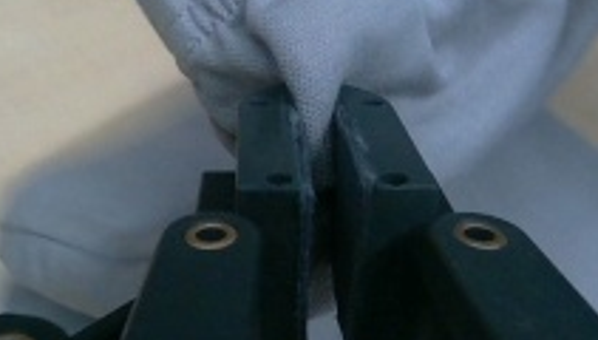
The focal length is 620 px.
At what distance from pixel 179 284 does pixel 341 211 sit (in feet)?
0.106

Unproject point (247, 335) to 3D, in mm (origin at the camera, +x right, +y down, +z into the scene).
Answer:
(-5, 15, 58)

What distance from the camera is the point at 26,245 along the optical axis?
19.9cm

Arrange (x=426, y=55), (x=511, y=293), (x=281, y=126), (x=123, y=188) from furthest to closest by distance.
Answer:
(x=123, y=188) > (x=426, y=55) > (x=281, y=126) > (x=511, y=293)

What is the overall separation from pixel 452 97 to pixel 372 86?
27 mm

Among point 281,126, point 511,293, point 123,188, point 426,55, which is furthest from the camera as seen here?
point 123,188

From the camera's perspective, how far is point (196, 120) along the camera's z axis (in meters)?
0.237

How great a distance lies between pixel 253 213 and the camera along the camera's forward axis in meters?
0.078

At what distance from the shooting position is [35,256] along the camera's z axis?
197 mm

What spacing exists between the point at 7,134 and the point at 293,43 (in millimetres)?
167

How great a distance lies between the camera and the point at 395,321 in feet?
0.267

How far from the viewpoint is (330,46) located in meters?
0.097

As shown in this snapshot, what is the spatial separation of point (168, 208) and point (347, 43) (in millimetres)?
134

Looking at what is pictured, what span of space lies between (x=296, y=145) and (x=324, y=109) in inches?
0.46

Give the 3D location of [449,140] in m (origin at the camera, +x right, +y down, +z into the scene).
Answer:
(0.030, -0.006, 0.128)

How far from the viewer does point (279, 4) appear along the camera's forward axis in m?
0.097

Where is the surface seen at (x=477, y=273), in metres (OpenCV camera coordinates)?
(0.018, 0.011, 0.066)

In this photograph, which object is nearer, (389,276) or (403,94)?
(389,276)

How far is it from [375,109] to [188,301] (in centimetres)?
4.7

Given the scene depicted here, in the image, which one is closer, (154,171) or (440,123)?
(440,123)

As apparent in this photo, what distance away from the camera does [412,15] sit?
11.0cm

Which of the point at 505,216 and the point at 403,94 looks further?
the point at 505,216

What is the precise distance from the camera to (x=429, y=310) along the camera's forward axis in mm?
76
